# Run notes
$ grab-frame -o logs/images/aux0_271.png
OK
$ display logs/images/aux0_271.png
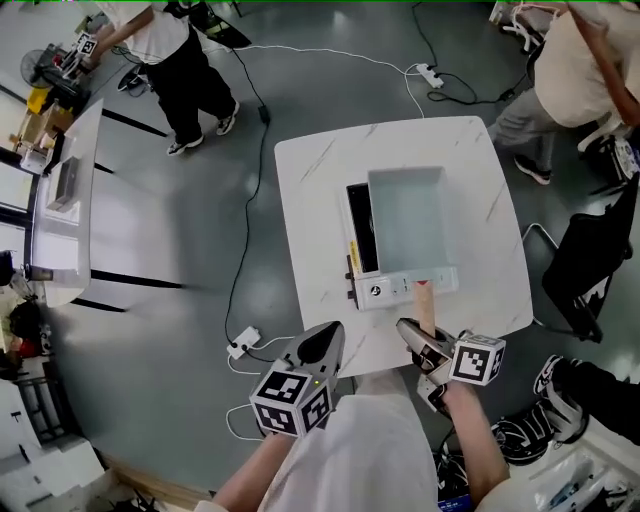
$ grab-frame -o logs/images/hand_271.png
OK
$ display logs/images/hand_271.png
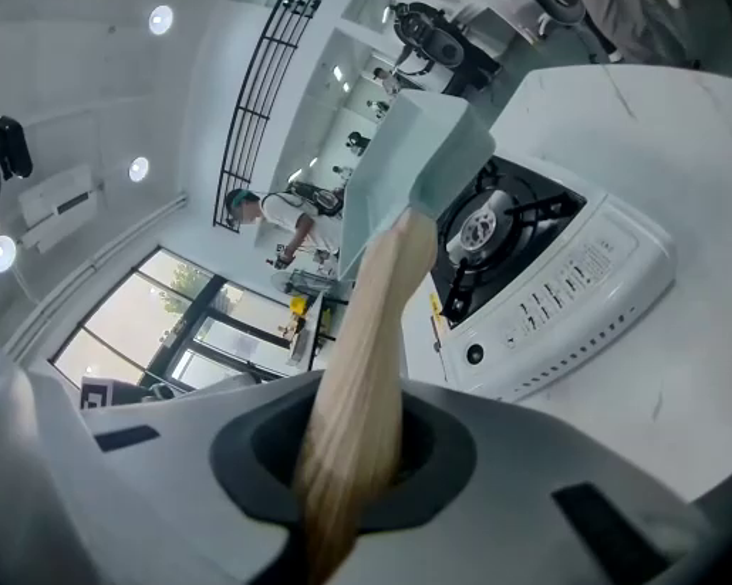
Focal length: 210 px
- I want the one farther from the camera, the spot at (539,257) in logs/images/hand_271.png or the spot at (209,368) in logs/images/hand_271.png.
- The spot at (209,368) in logs/images/hand_271.png.
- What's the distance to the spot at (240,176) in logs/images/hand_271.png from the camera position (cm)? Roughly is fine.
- 388cm.
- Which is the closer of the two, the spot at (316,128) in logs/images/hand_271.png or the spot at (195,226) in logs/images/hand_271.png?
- The spot at (316,128) in logs/images/hand_271.png.
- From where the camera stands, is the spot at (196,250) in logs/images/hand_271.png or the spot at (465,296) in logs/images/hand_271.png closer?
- The spot at (465,296) in logs/images/hand_271.png.
